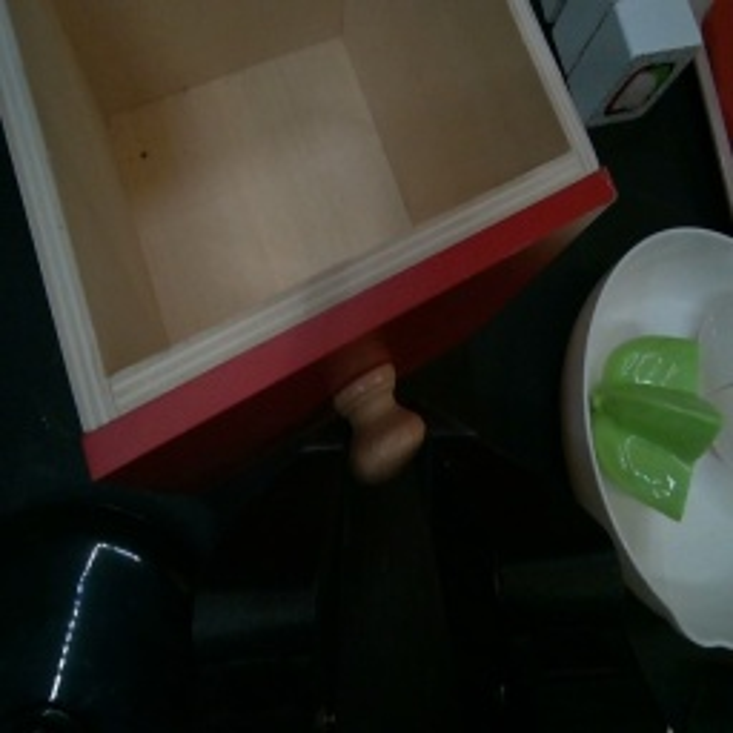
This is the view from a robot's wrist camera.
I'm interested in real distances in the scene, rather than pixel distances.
distance from the spot at pixel (594, 579) to the spot at pixel (284, 605) is roughly 5 cm
distance from the spot at pixel (267, 642) to the spot at pixel (594, 628) is roughly 5 cm
The image puts the spot at pixel (585, 591) at a depth of 7 cm.
The estimated depth of the spot at pixel (284, 605) from the camera is 7 cm.
From the viewpoint of this photo, the spot at pixel (594, 628) is 7 cm away.
The camera sees the spot at pixel (267, 642) at a depth of 7 cm.
